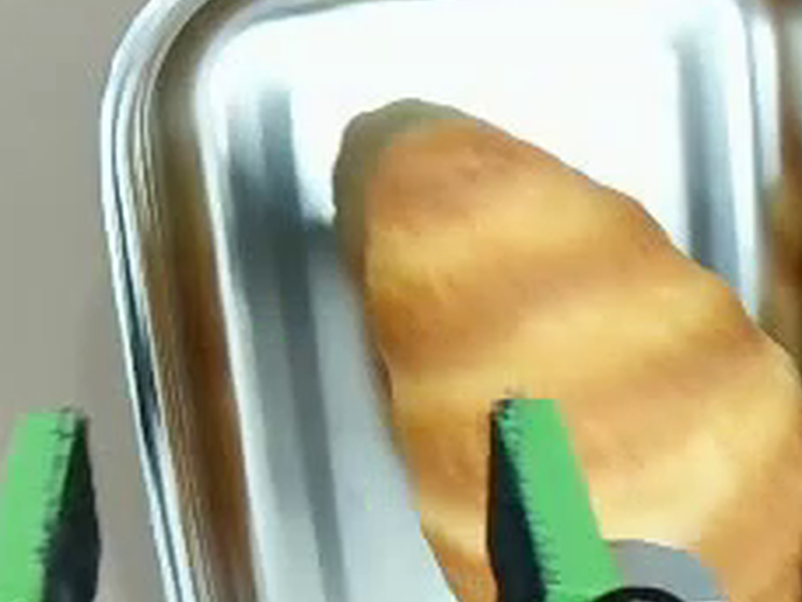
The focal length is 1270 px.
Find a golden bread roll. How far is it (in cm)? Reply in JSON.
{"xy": [516, 274], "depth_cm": 19.2}
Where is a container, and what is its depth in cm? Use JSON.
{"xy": [751, 50], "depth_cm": 22.5}
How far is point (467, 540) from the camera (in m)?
0.201
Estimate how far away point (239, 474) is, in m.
0.233
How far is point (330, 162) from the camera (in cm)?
22.3
